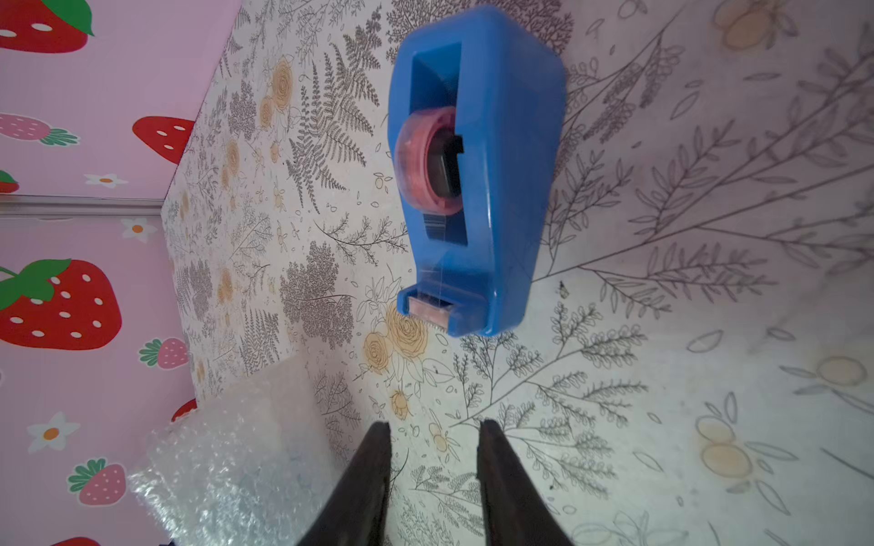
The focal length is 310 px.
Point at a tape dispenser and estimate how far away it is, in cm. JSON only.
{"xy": [478, 80], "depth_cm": 9.9}
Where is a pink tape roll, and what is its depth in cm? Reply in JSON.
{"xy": [426, 122], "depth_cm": 10.8}
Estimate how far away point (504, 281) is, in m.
0.127
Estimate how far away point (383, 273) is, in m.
0.216
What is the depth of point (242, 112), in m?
0.345
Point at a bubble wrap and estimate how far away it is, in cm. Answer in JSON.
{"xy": [238, 476], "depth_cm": 19.4}
